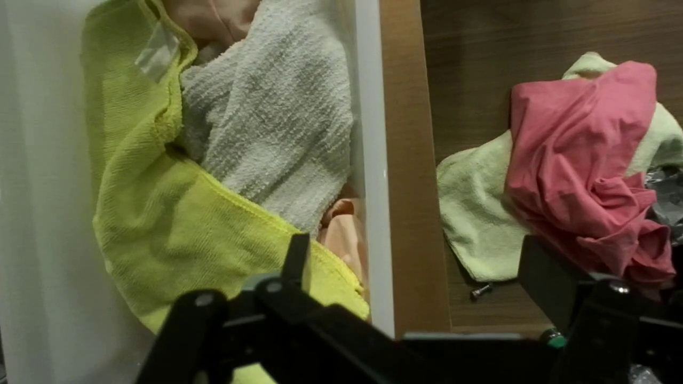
[request] Depth of the surface at (491, 37) from the viewer?
1: 262 centimetres 2: 55 centimetres 3: 120 centimetres
[reply] 2
[request] The surface at (203, 244) or the surface at (631, 321), farther from camera?
1: the surface at (631, 321) 2: the surface at (203, 244)
[reply] 2
[request] Need depth of the surface at (169, 178) from the camera.
1: 53 centimetres 2: 13 centimetres 3: 26 centimetres
[reply] 3
[request] What distance is the surface at (195, 192) from the camera at?
1: 17 centimetres 2: 26 centimetres
[reply] 2
[request] Let me know the depth of the surface at (108, 225).
1: 13 centimetres 2: 26 centimetres
[reply] 2
